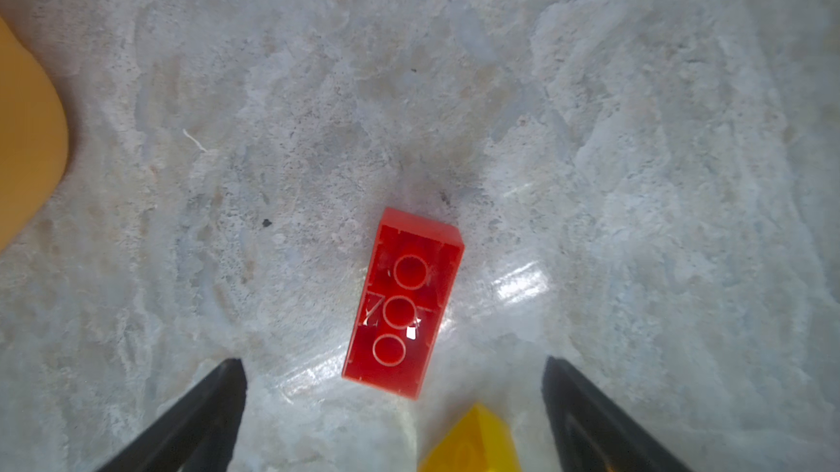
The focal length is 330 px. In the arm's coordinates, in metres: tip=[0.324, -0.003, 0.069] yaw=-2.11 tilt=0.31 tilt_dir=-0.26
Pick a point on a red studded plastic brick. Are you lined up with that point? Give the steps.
Red studded plastic brick: at (405, 303)
Going straight down, the gripper lands at: (399, 317)
Offset right in the picture: about 0.002 m
Offset up in the picture: about 0.004 m
Picture right, in the arm's axes = (cos(yaw), sin(yaw)) = (cos(-2.11), sin(-2.11)) = (-0.513, -0.858)
Picture up, in the arm's axes = (-sin(yaw), cos(yaw)) = (0.858, -0.513)
Move = offset right * picture right + offset up * picture up = 0.002 * (-0.513, -0.858) + 0.004 * (0.858, -0.513) = (0.002, -0.004) m
Goal = tip + move = (0.324, -0.003) + (0.002, -0.004) = (0.326, -0.007) m
Length of the move = sqrt(0.002^2 + (-0.004)^2) = 0.004 m
Lined up (within 0.02 m)? 0.004 < 0.02, so yes
